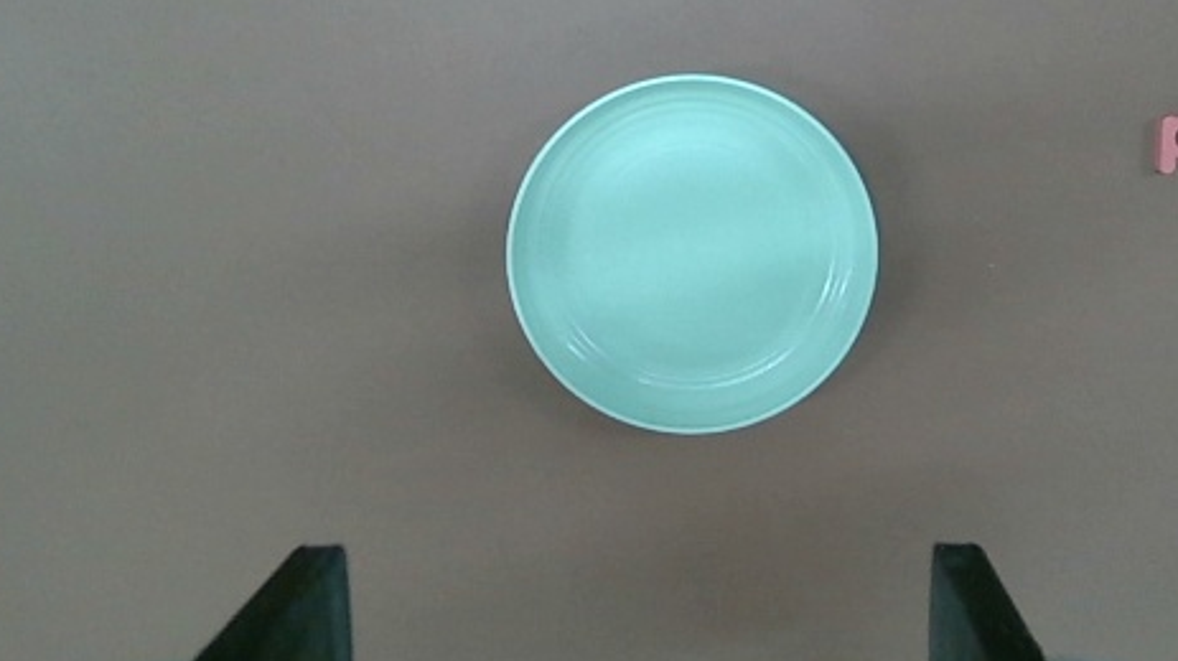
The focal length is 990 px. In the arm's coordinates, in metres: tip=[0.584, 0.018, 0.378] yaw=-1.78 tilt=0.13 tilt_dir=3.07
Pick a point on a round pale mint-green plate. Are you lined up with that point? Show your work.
Round pale mint-green plate: pixel (693, 232)
Where the gripper would land: (672, 154)
Gap right in the image ≈ 0.010 m
Gap up in the image ≈ -0.044 m
Image right, in the arm's axes = (cos(yaw), sin(yaw)) = (cos(-1.78), sin(-1.78)) = (-0.208, -0.978)
Image up, in the arm's axes = (-sin(yaw), cos(yaw)) = (0.978, -0.208)
Move = gap right × image right + gap up × image up = 0.010 × (-0.208, -0.978) + (-0.044) × (0.978, -0.208) = (-0.045, -0.001) m
New position = tip + move = (0.584, 0.018) + (-0.045, -0.001) = (0.539, 0.017) m
Distance to move = √((-0.045)² + (-0.001)²) = 0.045 m
Lined up (within 0.02 m)? 0.045 ≥ 0.02, so no
